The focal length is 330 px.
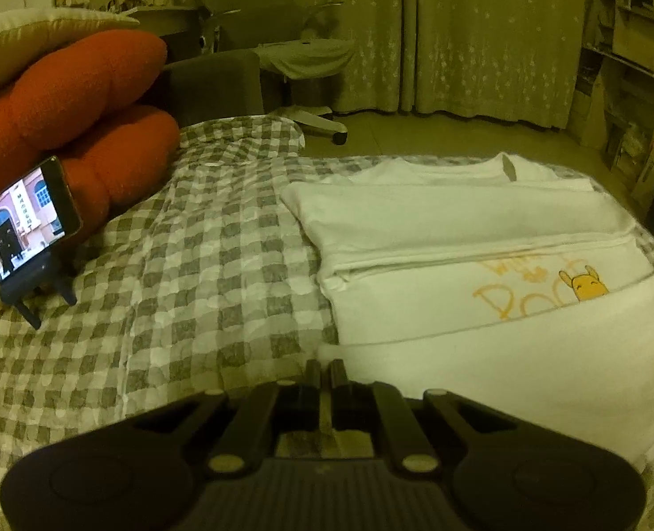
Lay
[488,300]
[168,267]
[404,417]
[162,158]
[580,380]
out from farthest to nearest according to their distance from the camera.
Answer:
1. [162,158]
2. [168,267]
3. [488,300]
4. [580,380]
5. [404,417]

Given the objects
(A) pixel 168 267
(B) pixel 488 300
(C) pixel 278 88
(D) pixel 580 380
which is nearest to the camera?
(D) pixel 580 380

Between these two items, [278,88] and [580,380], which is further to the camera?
[278,88]

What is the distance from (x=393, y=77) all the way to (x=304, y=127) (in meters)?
0.601

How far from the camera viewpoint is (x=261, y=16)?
3.731 feet

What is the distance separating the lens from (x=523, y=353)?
17.3 cm

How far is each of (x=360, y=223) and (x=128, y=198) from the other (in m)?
0.275

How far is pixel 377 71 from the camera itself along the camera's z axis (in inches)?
61.23

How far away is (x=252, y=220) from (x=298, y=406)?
0.215 metres

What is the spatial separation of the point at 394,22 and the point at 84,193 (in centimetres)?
170.4

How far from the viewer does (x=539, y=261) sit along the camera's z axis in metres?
0.237

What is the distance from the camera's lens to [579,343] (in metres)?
0.174

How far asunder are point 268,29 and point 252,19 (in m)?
0.103

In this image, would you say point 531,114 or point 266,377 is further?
point 531,114

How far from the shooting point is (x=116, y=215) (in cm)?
33.8

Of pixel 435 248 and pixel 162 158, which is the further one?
pixel 162 158

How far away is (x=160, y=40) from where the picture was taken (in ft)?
1.229

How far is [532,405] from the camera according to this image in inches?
5.88

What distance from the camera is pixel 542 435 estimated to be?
0.058m

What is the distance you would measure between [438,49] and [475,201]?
5.461 feet

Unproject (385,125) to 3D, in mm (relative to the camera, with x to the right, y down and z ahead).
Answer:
(300, -720, 1584)

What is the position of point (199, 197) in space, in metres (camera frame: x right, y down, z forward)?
(-0.143, -0.079, 0.351)

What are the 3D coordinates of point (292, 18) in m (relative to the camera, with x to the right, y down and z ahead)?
(-0.155, -1.185, 1.255)
